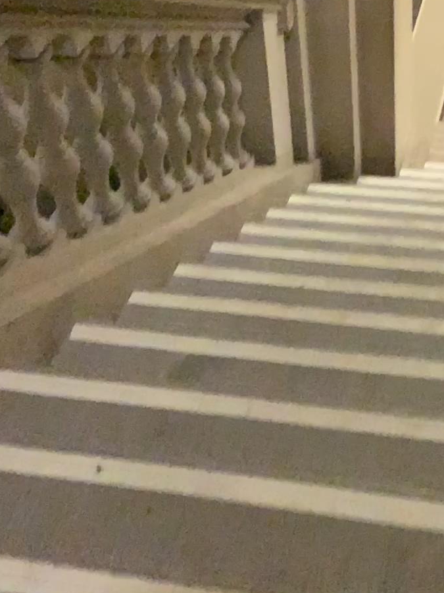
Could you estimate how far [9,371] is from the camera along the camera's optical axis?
2.22 meters

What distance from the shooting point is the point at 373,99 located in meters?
4.93

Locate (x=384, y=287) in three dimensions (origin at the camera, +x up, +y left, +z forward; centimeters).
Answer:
(3, -47, 302)

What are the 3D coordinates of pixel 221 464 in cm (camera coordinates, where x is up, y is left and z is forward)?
(-31, 0, 193)

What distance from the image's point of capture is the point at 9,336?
2272 millimetres

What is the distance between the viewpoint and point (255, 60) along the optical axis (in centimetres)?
414

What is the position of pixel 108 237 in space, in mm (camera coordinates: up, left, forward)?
(163, 314, 2945)

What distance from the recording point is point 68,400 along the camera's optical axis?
2121 mm

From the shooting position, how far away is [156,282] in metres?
2.99

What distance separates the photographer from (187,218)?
11.0 feet

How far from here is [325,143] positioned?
192 inches

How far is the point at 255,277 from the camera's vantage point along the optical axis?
3123mm
